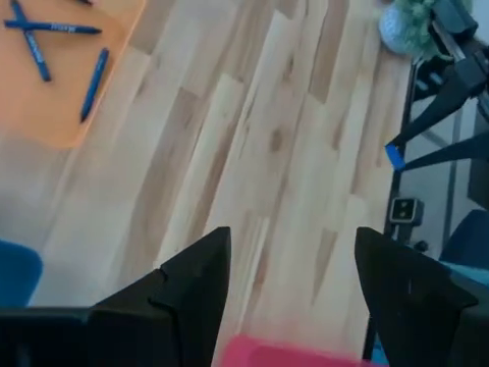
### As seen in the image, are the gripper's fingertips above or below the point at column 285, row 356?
above

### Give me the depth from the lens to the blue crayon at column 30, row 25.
13.0 inches

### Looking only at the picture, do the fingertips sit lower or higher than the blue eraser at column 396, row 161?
lower

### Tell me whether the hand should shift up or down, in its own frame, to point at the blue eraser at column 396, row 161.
down

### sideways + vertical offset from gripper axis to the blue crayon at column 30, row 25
10.0 inches to the left and 3.8 inches up

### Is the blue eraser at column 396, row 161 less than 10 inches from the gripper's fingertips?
yes

